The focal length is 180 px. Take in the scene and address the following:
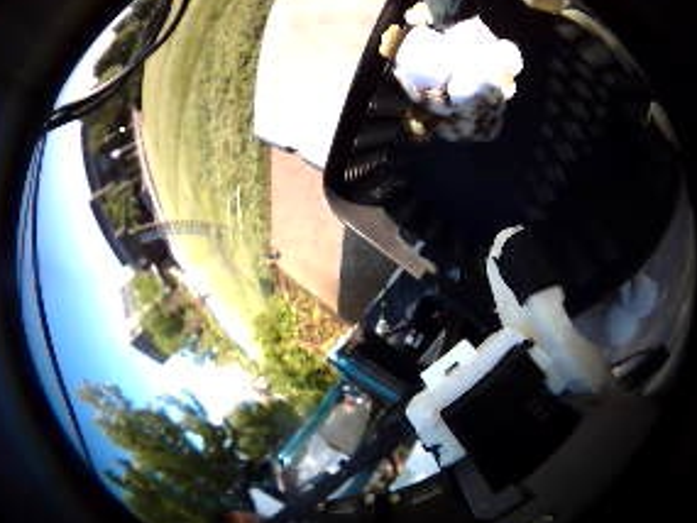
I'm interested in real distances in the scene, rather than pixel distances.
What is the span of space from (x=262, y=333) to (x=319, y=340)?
60.8cm

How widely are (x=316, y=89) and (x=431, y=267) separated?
1.088ft

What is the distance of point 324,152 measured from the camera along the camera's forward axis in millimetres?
304

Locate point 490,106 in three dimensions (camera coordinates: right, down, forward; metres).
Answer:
(0.132, -0.145, 0.108)

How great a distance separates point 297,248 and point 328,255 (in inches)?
14.92

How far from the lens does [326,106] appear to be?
24.5 centimetres

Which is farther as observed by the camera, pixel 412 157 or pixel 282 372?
pixel 282 372

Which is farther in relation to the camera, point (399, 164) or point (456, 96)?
point (399, 164)

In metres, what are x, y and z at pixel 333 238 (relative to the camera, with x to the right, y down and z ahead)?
(-0.101, -0.159, 1.262)

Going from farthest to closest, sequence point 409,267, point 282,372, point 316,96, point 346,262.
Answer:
point 282,372, point 346,262, point 316,96, point 409,267

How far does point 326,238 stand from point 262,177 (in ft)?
2.354

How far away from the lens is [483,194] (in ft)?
0.679

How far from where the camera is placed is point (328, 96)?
0.231 m

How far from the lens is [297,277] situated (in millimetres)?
1952

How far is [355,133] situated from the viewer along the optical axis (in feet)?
0.521

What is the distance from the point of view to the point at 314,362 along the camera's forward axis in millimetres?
1747

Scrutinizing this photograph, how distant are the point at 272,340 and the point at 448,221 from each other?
6.614 feet

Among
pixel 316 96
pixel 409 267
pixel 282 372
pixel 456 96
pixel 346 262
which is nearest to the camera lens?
pixel 456 96

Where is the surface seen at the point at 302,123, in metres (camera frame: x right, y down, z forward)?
(-0.089, -0.257, 0.289)

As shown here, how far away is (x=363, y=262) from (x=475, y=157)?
1055 millimetres

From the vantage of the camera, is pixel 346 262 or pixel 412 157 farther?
pixel 346 262

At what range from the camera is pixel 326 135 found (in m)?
0.280

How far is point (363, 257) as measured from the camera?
1.203 metres
